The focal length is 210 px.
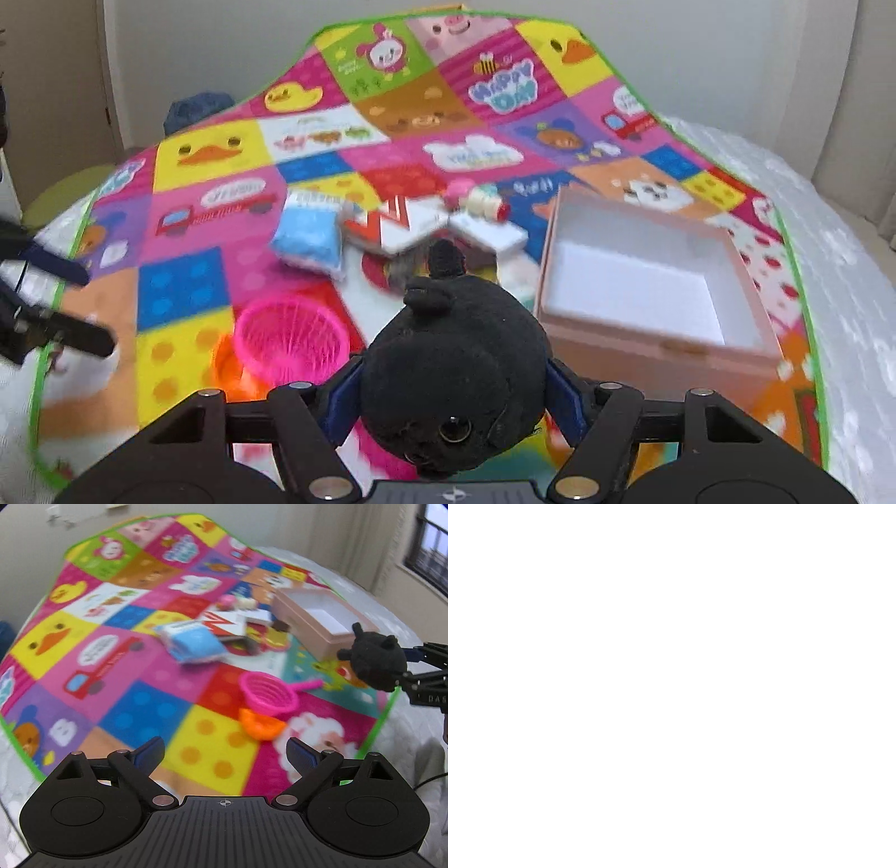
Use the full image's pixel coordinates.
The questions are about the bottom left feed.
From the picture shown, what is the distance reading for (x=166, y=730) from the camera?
25.0 cm

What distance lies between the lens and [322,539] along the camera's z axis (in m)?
1.252

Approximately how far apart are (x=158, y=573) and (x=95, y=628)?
343 millimetres

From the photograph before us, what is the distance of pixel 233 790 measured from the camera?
0.684 ft

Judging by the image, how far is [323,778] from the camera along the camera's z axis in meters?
0.071

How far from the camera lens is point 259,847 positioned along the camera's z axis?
4.1cm

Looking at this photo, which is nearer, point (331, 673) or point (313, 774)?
point (313, 774)

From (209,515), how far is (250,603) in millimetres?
1045

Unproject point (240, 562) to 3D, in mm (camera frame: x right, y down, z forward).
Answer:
(63, -493, 722)

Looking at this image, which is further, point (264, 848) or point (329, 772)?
point (329, 772)

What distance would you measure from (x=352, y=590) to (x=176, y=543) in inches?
31.23

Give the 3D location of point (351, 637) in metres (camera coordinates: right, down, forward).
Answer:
(0.246, -0.100, 0.347)

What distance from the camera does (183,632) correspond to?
1.030 feet

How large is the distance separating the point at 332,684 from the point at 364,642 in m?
0.133

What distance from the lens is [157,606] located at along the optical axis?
0.446 metres

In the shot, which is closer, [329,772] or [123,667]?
[329,772]

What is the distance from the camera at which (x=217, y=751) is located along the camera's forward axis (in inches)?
9.39

